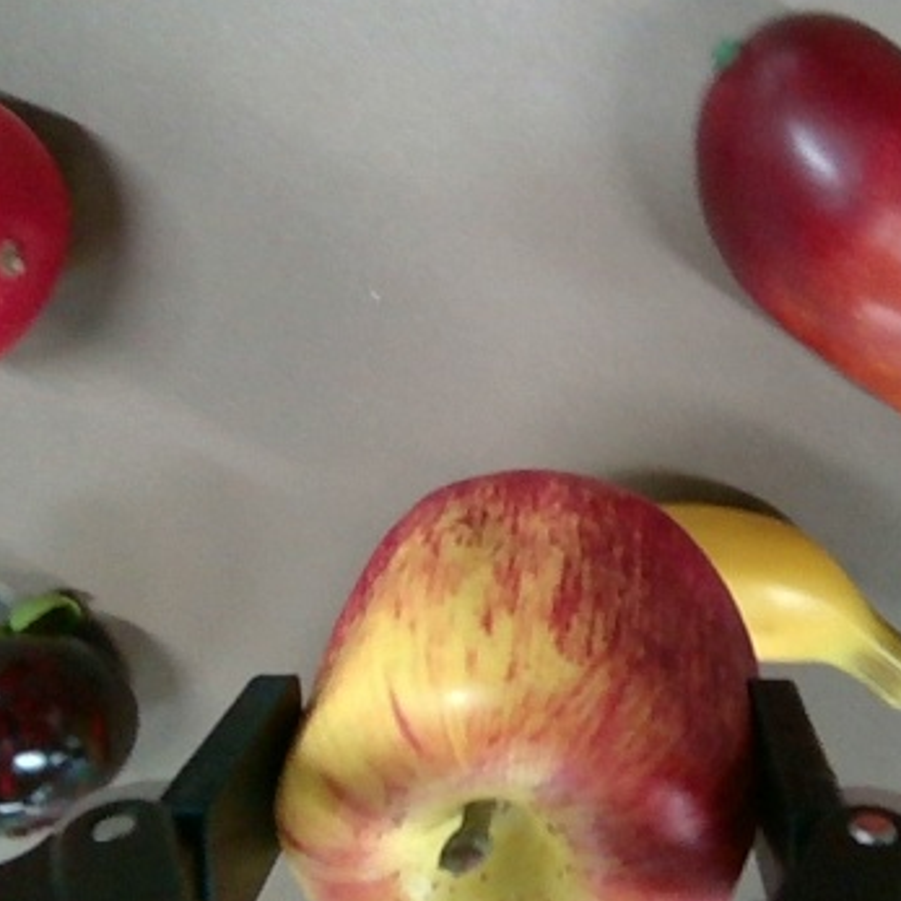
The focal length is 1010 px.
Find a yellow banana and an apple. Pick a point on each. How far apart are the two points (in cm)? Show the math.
Yellow banana: pixel (803, 608), depth ≈ 26.4 cm
Apple: pixel (515, 788), depth ≈ 12.2 cm
Offset across the image ≈ 6.7 cm
Depth offset = 26.4 - 12.2 = 14.2 cm
Straight-line distance = sqrt(offset across the image^2 + depth offset^2) = sqrt(6.7^2 + 14.2^2) = 15.7 cm
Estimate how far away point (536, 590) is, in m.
0.130
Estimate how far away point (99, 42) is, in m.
0.263
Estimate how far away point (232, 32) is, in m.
0.261
